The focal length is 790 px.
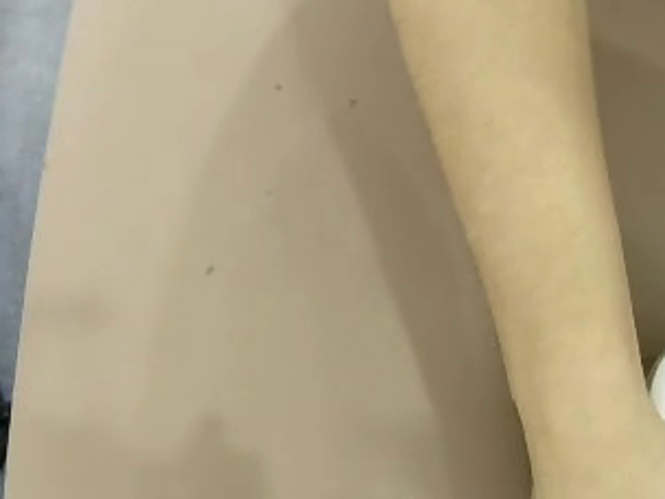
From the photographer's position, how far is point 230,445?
31.3 cm

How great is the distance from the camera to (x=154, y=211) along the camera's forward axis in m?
0.329

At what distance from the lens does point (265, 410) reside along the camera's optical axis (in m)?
0.317

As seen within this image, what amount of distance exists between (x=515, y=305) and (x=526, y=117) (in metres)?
0.059

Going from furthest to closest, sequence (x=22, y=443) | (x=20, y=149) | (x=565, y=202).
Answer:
(x=20, y=149) → (x=22, y=443) → (x=565, y=202)

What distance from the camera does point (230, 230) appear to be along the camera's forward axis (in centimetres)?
33.0

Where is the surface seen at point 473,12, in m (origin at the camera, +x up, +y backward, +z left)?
(0.076, -0.244, -0.045)

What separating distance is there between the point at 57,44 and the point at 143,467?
1104 mm

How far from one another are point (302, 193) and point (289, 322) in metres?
0.055

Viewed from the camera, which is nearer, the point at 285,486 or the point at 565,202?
the point at 565,202

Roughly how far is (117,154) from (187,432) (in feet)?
0.400

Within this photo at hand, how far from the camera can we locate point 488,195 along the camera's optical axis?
24.8 cm

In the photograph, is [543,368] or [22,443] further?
[22,443]

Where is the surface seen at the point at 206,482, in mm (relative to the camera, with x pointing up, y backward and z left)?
(-94, -310, 51)

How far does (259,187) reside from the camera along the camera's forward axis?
1.097 feet

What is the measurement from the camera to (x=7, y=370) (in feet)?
3.752

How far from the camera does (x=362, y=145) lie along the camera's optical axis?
13.45 inches

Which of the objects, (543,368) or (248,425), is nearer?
(543,368)

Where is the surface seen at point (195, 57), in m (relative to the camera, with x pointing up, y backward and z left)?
(0.086, -0.343, 0.059)

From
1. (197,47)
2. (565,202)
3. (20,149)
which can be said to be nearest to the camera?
(565,202)

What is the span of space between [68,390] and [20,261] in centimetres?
93.4

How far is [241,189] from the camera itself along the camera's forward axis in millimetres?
333

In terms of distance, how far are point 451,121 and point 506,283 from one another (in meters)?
0.054
